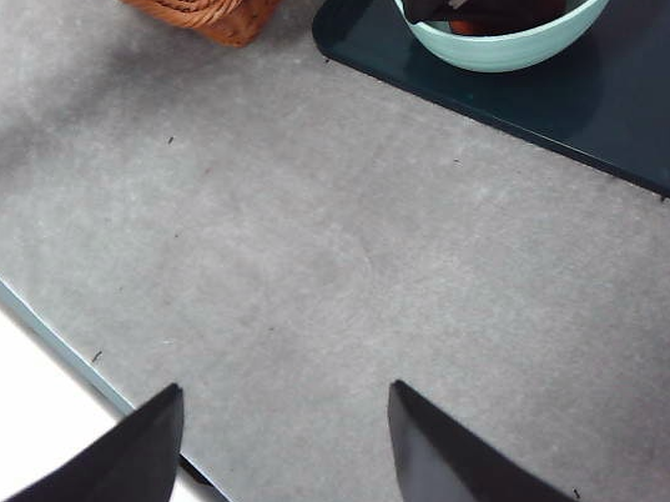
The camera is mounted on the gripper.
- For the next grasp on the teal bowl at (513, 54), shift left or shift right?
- Going by the photo, right.
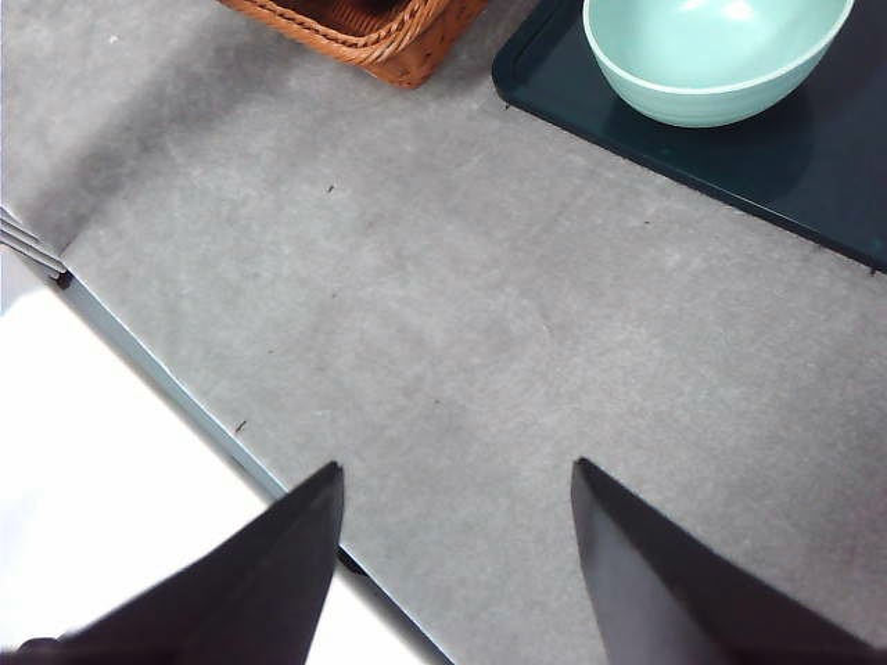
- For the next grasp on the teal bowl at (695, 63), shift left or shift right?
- Going by the photo, right.
